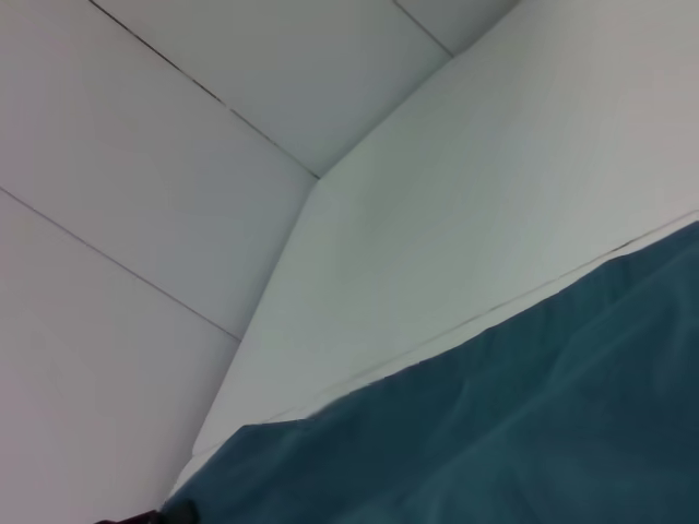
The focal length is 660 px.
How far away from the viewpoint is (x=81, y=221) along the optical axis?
1020mm

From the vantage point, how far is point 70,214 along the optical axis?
39.88 inches

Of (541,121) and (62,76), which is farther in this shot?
(62,76)

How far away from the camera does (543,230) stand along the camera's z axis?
520mm

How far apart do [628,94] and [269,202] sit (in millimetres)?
804

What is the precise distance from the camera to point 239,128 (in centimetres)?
126.3

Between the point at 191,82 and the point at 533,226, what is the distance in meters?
0.877

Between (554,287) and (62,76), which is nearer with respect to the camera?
(554,287)

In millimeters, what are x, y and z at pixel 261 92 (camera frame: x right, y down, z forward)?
(-171, -314, 1205)

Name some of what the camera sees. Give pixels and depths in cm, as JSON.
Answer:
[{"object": "blue shirt", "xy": [523, 425], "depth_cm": 40.3}]

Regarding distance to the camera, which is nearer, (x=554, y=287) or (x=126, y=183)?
(x=554, y=287)

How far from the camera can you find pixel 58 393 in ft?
3.005

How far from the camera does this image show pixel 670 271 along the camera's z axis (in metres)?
0.379

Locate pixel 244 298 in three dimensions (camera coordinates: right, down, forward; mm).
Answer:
(-193, 58, 1146)

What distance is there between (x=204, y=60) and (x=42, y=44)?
26.0 centimetres

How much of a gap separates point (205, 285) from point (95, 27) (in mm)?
482

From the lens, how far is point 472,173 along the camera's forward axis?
712mm

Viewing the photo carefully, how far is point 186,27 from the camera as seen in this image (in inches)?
44.84
